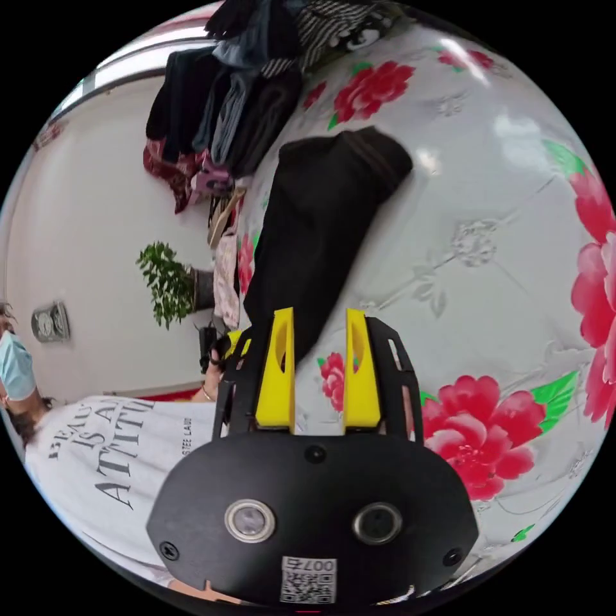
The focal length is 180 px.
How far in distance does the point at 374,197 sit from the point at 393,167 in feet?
0.12

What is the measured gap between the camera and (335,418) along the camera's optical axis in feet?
0.82

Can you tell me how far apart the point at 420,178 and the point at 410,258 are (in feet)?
0.26

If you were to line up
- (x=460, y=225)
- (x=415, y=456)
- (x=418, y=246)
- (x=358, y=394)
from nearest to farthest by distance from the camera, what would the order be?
(x=415, y=456) → (x=358, y=394) → (x=460, y=225) → (x=418, y=246)

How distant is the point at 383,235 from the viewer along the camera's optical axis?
164mm

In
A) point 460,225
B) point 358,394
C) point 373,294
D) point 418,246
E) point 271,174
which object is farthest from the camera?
point 271,174

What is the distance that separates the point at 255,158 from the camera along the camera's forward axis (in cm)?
42.2

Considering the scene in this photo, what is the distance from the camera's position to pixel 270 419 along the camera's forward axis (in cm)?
6.0

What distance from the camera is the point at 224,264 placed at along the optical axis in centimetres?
67.7

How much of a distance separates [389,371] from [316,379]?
0.742ft

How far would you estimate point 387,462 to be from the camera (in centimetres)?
4.0

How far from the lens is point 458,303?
0.11 metres

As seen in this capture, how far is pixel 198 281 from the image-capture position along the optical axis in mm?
803

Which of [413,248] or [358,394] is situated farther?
[413,248]

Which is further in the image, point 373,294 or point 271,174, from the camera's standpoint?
point 271,174

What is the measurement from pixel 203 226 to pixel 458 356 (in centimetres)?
150.5

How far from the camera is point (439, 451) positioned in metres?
0.11

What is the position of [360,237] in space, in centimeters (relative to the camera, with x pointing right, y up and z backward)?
(5.6, 8.4, -18.2)

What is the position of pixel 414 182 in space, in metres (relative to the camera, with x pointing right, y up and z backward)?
(0.099, 0.124, -0.125)

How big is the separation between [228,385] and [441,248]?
6.87 inches

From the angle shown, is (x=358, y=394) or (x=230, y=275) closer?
(x=358, y=394)

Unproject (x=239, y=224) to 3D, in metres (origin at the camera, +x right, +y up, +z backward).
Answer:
(-0.282, 0.359, -0.639)

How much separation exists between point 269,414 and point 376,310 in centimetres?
15.2
